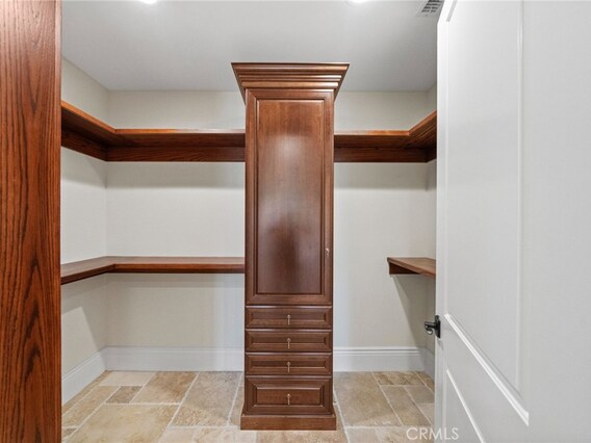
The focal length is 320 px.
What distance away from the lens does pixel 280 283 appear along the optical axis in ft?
6.66

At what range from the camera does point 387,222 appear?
111 inches

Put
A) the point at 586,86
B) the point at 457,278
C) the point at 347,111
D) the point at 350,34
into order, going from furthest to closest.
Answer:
the point at 347,111, the point at 350,34, the point at 457,278, the point at 586,86

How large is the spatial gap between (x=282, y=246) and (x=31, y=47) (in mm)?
1547

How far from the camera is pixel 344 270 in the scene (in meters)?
2.81

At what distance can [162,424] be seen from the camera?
2.01 metres

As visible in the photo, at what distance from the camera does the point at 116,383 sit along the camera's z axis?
2510 millimetres

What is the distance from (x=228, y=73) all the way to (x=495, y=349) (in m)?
2.41

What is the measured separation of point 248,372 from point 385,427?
0.92m

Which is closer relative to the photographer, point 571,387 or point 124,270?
point 571,387

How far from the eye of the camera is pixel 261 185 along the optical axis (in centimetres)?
199

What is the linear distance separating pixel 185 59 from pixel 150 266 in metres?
1.50

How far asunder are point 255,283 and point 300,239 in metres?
0.39

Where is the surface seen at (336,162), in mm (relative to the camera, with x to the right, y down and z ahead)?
(345, -499, 2774)

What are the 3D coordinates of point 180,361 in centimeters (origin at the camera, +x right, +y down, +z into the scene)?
(-99, 120, 274)

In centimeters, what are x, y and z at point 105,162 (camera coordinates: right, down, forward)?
(-160, -49, 267)

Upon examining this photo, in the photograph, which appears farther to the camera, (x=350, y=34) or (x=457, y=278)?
(x=350, y=34)

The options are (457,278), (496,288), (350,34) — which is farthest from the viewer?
(350,34)

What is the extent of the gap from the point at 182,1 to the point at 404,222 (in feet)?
7.33

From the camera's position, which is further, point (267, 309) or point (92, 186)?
point (92, 186)

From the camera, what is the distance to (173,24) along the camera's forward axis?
6.09 ft

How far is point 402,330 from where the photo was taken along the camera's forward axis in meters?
2.84

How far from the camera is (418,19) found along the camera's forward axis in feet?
6.01
